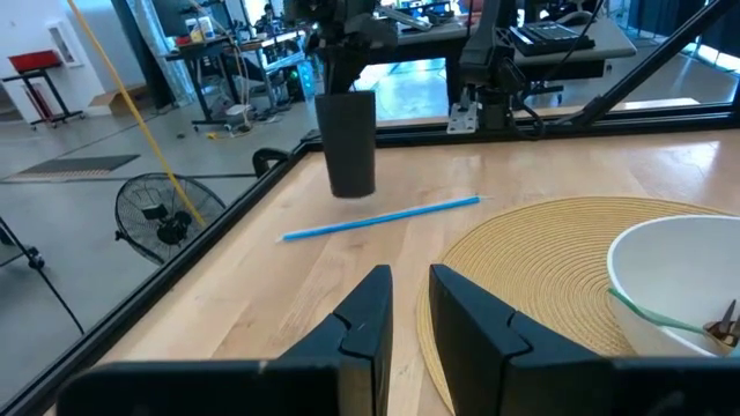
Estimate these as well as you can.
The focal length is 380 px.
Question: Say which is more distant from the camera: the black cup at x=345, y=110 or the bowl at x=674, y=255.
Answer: The black cup.

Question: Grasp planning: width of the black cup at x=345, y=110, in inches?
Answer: 2.5 in.

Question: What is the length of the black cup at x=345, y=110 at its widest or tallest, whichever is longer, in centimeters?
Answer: 13.3 cm.

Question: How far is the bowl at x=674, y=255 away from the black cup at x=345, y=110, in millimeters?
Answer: 346 mm.

